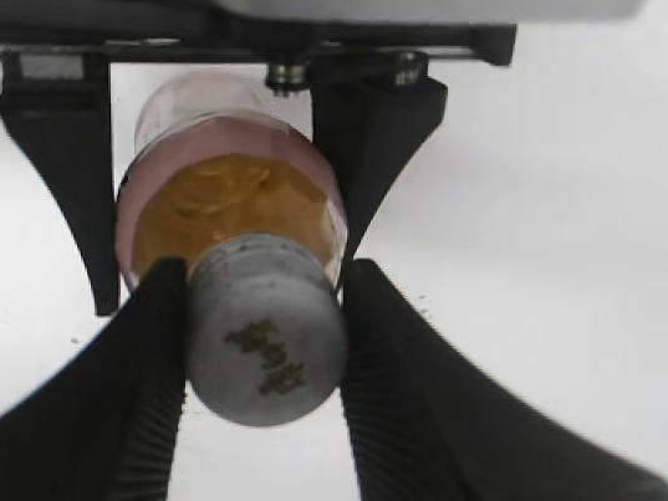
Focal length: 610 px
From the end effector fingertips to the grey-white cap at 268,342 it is 0.7 inches.
